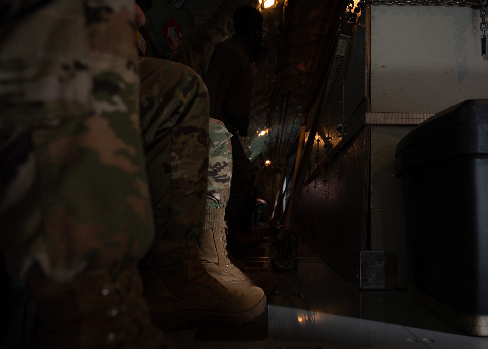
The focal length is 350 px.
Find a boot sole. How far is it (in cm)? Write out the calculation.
Position in the image: (205, 318)
Endpoints: (152, 322), (264, 309)
Apparent span = √((264 − 152)² + (322 − 309)²) = 113 px
Physical span ≈ 29.1 cm
Distance from the camera = focal length × physical span ÷ apparent span = 350 × 29.1 ÷ 113 = 90.1 cm
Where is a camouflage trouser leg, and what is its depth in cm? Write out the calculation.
Position in the image: (174, 146)
Endpoints: (168, 61), (182, 237)
Apparent span = √((182 − 168)² + (237 − 61)²) = 177 px
Physical span ≈ 40.4 cm
Distance from the camera = focal length × physical span ÷ apparent span = 350 × 40.4 ÷ 177 = 79.9 cm
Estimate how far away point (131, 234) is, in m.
0.48
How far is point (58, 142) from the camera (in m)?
0.46
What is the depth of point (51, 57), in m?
0.47
